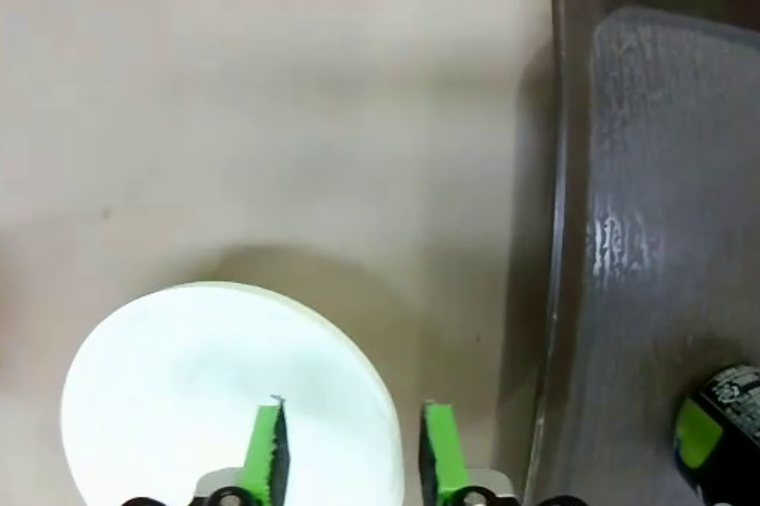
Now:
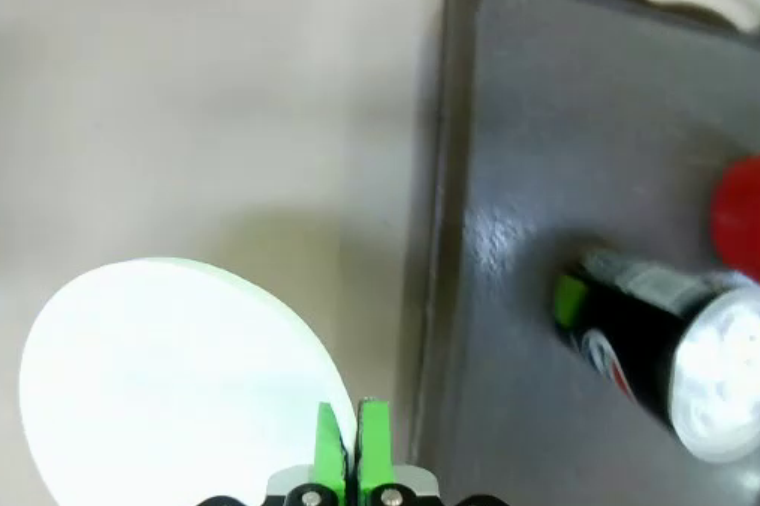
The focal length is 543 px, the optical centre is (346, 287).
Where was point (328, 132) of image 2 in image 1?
[400, 224]
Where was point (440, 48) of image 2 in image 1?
[545, 105]
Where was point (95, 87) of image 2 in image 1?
[94, 166]
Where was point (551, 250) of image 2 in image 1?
[676, 362]
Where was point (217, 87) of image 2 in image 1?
[249, 165]
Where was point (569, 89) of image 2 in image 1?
[705, 155]
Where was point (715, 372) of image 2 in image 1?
out of view
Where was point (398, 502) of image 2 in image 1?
on the gripper
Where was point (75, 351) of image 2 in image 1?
out of view
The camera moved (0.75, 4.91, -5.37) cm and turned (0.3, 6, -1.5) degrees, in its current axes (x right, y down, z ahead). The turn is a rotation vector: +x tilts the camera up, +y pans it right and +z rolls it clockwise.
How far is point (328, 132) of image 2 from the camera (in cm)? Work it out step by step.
In image 1: (400, 224)
Lens distortion: small
Corrected for the turn = (400, 224) rotated by (-0.3, -6, 1.5) degrees = (345, 228)
Parallax in y = 228 - 132 = 96 px
Pixels from centre = 228 - 287 = -59 px
Depth = (focal length * move down - pixels from centre * move ahead) / parallax = (543 * 4.91 - (-59) * (-5.37)) / 96 = (2666.13 - 316.83) / 96 = 2349.3 / 96 = 24.5 cm
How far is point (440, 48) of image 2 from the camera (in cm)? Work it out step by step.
In image 1: (545, 105)
Lens distortion: too large to triangulate
Estimated depth: about 22.5 cm
